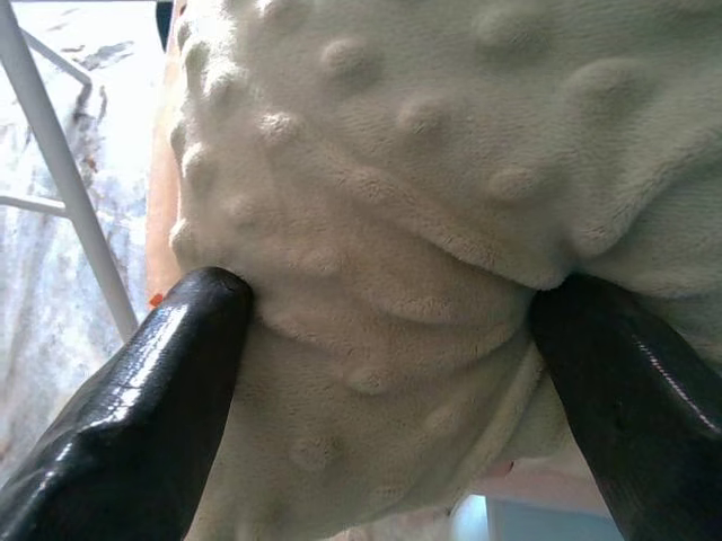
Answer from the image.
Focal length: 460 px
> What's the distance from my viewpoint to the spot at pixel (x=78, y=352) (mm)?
I'd estimate 585 mm.
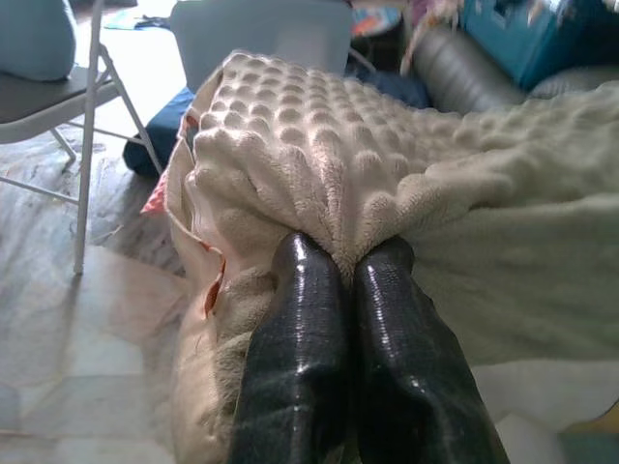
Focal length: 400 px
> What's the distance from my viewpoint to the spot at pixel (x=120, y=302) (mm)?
I'd estimate 1015 mm.
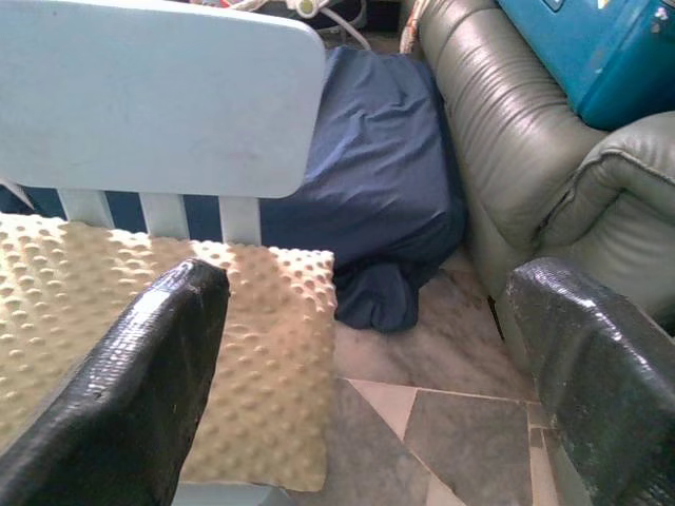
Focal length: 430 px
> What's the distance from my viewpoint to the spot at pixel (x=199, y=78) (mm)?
I'd estimate 417 mm.
